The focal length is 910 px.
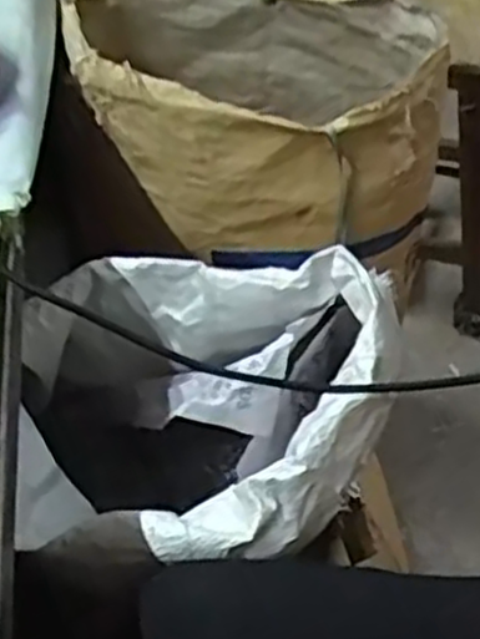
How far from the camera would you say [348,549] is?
681mm

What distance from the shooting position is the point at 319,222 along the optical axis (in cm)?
92.1

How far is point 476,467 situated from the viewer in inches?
52.32

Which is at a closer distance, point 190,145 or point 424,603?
point 424,603

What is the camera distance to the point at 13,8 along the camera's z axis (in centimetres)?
94.7

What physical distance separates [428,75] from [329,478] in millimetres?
455

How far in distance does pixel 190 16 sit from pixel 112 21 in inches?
3.50

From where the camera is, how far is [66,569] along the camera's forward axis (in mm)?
605

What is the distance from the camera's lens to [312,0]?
1.048 m

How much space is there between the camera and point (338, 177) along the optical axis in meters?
0.893

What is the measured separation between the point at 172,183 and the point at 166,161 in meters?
0.022

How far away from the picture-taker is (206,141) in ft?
2.773

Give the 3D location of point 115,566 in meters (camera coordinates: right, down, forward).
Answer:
(-0.080, 0.161, 0.597)

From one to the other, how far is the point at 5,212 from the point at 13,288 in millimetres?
82

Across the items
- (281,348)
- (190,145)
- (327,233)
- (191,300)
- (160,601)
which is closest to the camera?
(160,601)

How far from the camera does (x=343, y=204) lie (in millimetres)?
894

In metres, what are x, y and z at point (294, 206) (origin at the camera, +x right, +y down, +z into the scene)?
(0.056, -0.111, 0.904)

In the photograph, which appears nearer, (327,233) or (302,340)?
(302,340)

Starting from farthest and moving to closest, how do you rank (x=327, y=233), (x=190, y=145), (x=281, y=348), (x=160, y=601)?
(x=327, y=233) → (x=190, y=145) → (x=281, y=348) → (x=160, y=601)

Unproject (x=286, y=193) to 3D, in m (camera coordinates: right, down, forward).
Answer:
(0.047, -0.122, 0.892)

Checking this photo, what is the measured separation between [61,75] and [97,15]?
18.6 centimetres

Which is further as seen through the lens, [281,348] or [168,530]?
[281,348]

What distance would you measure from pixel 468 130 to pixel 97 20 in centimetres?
57.2
